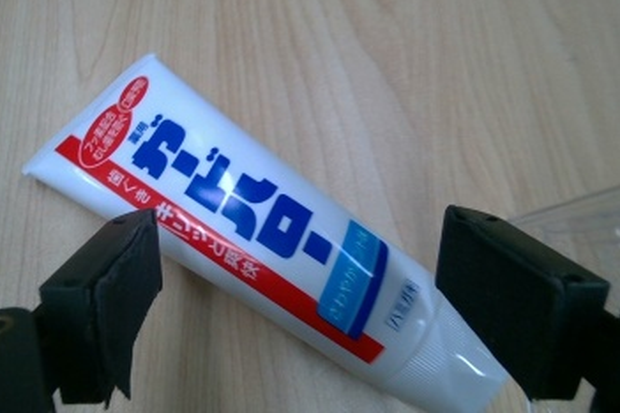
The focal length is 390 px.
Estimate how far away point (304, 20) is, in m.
0.17
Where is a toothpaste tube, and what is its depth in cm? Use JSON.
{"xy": [151, 152], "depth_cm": 12.2}
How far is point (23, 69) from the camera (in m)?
0.14
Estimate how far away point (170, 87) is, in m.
0.13
